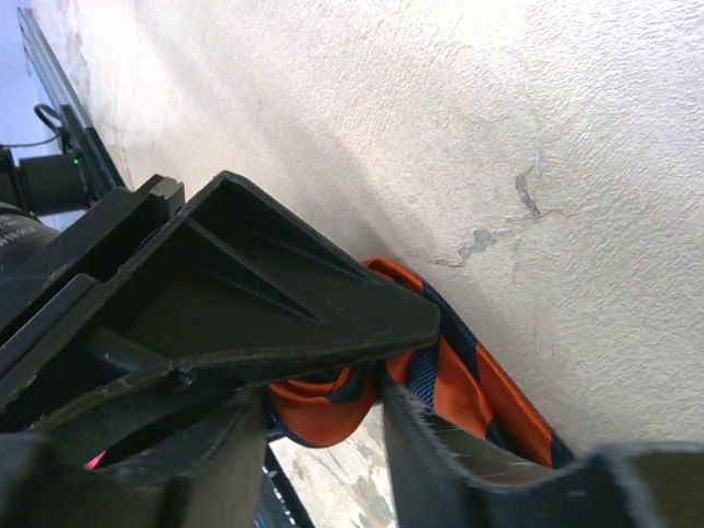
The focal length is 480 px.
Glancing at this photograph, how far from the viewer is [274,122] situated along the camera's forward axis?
21.0 cm

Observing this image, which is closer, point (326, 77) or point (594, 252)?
point (594, 252)

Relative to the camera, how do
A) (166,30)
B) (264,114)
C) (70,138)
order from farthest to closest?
1. (70,138)
2. (166,30)
3. (264,114)

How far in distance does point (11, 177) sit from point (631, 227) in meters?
0.522

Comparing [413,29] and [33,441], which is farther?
[413,29]

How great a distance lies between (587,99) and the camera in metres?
0.108

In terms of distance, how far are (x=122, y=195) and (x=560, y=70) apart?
0.391 feet

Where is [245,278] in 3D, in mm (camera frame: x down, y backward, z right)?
(4, -134, -30)

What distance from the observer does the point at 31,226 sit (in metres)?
0.141

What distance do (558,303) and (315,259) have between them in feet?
0.228

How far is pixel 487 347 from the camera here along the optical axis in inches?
5.81

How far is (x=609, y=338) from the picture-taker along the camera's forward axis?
117 millimetres

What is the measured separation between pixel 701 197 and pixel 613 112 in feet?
0.081

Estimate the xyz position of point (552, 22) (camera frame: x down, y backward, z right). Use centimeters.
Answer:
(-5.4, -10.9, 4.5)

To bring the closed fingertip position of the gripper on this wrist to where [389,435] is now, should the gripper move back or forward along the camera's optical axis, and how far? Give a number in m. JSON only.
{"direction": "back", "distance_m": 0.027}

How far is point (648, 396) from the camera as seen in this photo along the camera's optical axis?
11.4 cm

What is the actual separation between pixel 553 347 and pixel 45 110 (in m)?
0.584

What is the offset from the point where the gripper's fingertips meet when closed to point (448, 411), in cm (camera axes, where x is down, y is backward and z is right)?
(1.0, -1.0, 4.0)

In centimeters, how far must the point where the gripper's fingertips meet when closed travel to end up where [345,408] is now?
1.0

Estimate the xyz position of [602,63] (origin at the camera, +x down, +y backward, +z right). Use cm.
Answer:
(-4.3, -10.3, 5.3)

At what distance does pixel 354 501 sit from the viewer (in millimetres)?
243

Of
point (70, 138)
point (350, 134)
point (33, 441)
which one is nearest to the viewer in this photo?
point (33, 441)

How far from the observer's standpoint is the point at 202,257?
0.438 feet

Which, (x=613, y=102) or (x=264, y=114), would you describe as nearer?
(x=613, y=102)

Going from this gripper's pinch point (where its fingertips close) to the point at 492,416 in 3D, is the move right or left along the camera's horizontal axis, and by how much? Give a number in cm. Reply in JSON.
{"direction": "right", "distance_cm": 5.1}

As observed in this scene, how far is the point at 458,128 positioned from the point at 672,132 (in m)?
0.053

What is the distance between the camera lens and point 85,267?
0.120 m
